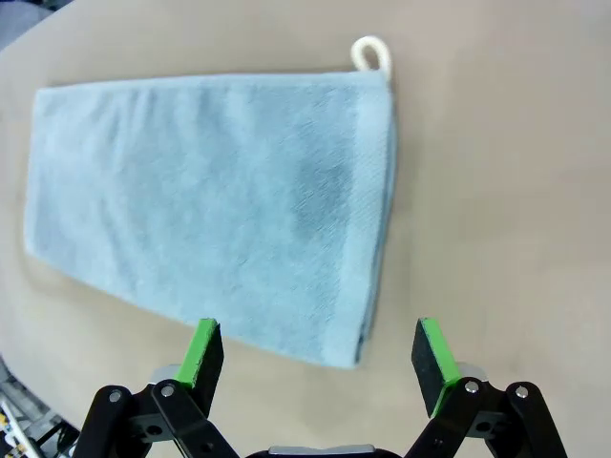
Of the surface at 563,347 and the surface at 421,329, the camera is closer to the surface at 421,329.
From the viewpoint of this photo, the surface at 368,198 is 189 mm away.
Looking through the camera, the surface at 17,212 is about 332 mm away.
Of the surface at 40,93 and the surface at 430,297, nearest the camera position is the surface at 430,297.
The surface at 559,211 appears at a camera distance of 159 mm.
